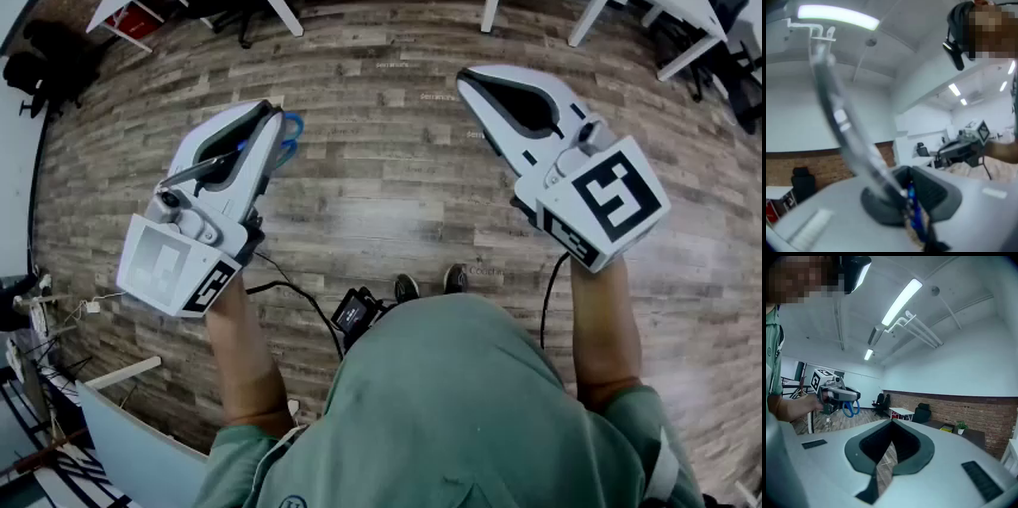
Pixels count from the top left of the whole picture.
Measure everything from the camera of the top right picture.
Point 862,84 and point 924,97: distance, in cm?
I get 165.7 cm.
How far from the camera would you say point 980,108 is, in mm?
3040 mm.
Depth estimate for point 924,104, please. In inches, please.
129.4 in or so.
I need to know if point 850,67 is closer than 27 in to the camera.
no
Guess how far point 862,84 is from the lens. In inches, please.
About 79.7 in from the camera.
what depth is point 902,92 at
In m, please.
Looks like 1.865 m.
